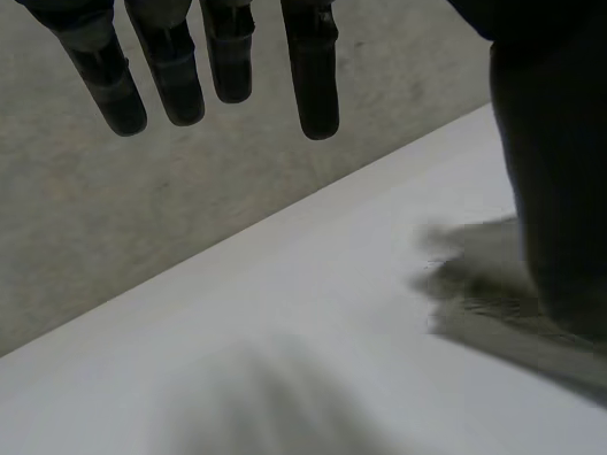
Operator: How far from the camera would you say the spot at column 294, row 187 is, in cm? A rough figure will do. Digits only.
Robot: 65
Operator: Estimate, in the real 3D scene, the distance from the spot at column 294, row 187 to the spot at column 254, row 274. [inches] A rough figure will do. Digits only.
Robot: 8
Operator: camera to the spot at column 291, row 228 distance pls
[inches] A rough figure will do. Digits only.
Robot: 22
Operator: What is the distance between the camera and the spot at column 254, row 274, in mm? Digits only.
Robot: 483
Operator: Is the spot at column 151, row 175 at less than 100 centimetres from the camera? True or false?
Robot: True
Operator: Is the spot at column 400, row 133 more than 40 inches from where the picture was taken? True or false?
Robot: False
